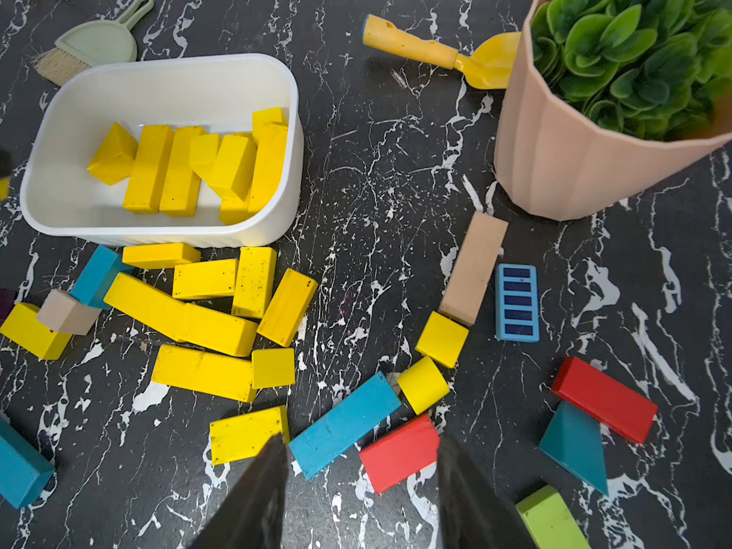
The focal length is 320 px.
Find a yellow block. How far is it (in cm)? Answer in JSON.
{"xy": [293, 297], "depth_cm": 27.8}
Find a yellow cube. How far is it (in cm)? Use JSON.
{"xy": [443, 336], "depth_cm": 24.0}
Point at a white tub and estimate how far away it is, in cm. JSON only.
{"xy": [195, 91], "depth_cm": 31.9}
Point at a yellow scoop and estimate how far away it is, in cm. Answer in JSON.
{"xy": [487, 65], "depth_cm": 32.1}
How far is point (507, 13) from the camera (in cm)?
34.9
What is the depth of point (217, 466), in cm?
26.4
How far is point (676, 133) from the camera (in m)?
0.200
